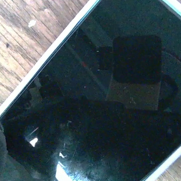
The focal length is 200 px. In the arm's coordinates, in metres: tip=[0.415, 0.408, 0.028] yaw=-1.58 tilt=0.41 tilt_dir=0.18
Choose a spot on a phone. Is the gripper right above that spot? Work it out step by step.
Phone: at (126, 100)
Spot straight below the gripper: (98, 141)
Gap right in the image ≈ 0.013 m
Gap up in the image ≈ 0.020 m
Image right, in the arm's axes = (cos(yaw), sin(yaw)) = (cos(-1.58), sin(-1.58)) = (-0.009, -1.000)
Image up, in the arm's axes = (-sin(yaw), cos(yaw)) = (1.000, -0.009)
Move = gap right × image right + gap up × image up = 0.013 × (-0.009, -1.000) + 0.020 × (1.000, -0.009) = (0.020, -0.013) m
Goal = tip + move = (0.415, 0.408) + (0.020, -0.013) = (0.435, 0.395) m
Length of the move = √(0.020² + (-0.013)²) = 0.024 m
Lined up (within 0.02 m)? 0.024 ≥ 0.02, so no
